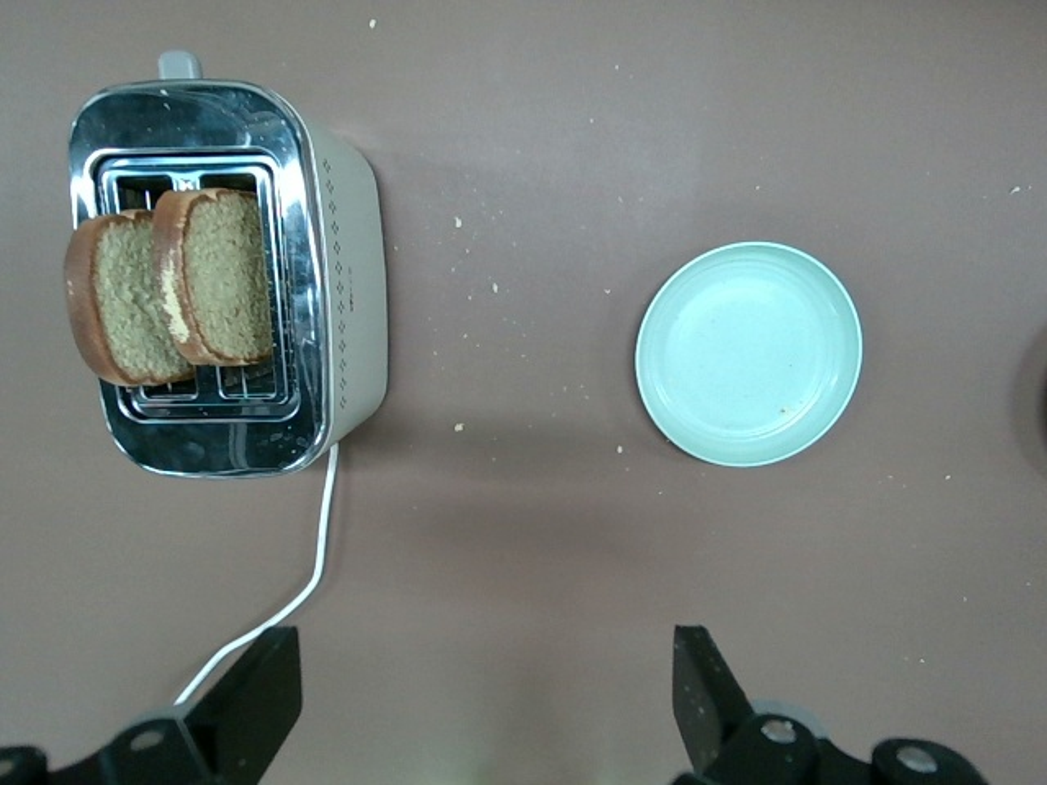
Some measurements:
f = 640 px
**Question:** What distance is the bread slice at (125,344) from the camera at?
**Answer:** 367 mm

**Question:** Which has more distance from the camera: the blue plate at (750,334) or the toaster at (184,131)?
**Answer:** the blue plate

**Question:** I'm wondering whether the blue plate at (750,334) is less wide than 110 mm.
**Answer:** no

